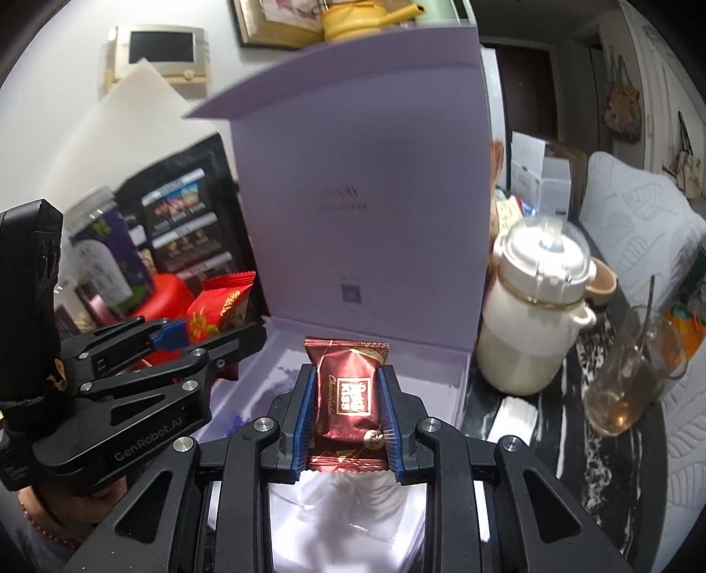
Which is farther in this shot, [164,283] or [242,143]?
[164,283]

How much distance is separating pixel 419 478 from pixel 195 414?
3.28 inches

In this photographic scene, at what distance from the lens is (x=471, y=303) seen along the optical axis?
19.5 cm

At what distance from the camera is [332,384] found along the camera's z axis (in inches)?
4.35

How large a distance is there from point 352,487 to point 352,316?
0.509 feet

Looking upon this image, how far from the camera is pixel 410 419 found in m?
0.079

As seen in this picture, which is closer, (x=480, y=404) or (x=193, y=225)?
(x=480, y=404)

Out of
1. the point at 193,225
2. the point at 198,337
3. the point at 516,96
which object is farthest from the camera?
the point at 516,96

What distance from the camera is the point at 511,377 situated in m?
0.207

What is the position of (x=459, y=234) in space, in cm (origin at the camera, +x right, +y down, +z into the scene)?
(7.7, -4.6, 17.3)

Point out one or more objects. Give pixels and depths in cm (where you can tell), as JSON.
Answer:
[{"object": "white lidded pot", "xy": [534, 309], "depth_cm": 16.4}, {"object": "dark red chocolate packet", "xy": [349, 388], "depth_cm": 10.9}, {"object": "small bowl", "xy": [602, 278]}, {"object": "clear plastic bag", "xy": [353, 520]}, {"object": "spoon", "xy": [646, 323]}]

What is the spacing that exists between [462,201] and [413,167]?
40 mm

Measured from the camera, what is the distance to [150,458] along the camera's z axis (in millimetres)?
68

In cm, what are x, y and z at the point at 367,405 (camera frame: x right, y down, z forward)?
(0.8, 4.2, 10.4)

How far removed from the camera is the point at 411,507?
0.552 ft

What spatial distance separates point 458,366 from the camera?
0.759ft

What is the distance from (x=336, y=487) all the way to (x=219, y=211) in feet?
0.973

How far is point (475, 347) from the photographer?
251 mm
